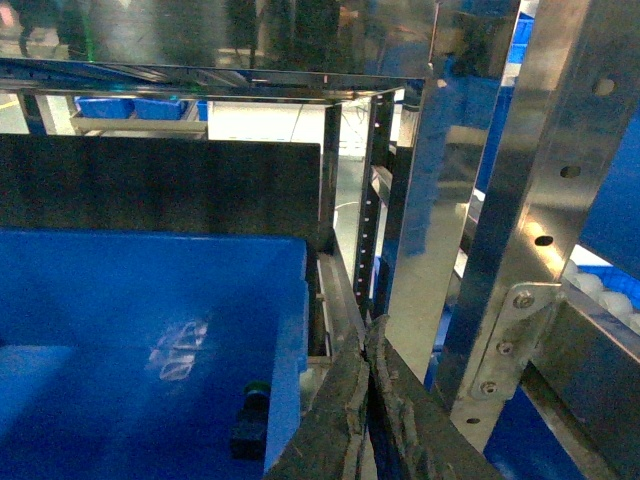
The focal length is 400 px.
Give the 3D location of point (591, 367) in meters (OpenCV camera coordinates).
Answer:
(0.179, 0.080, 0.266)

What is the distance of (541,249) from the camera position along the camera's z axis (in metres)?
0.278

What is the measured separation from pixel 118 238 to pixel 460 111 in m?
0.420

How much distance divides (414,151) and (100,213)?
1.390 ft

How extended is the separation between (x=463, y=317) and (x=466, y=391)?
74mm

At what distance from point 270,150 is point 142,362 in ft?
1.039

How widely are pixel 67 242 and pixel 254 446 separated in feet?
1.070

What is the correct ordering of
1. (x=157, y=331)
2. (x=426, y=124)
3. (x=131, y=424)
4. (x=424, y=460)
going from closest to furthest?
1. (x=424, y=460)
2. (x=426, y=124)
3. (x=131, y=424)
4. (x=157, y=331)

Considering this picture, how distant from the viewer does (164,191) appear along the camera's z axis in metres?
0.477

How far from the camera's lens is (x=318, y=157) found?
0.470m

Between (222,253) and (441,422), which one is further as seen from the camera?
(222,253)

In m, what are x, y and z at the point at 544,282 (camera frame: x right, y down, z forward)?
(0.162, 0.025, 0.294)

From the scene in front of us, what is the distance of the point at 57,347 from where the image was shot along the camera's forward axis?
0.531 m

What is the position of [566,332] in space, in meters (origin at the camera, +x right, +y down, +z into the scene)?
(0.175, 0.062, 0.289)

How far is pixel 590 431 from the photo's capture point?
0.267 meters

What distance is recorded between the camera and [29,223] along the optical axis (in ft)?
1.603

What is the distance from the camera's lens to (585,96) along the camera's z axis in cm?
22.4

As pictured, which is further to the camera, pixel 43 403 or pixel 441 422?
pixel 43 403

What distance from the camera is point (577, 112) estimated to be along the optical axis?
22.9cm

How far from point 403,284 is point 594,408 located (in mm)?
152

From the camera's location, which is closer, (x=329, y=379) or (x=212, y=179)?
(x=329, y=379)

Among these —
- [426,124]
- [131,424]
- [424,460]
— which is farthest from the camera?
[131,424]

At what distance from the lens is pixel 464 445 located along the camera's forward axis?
64mm
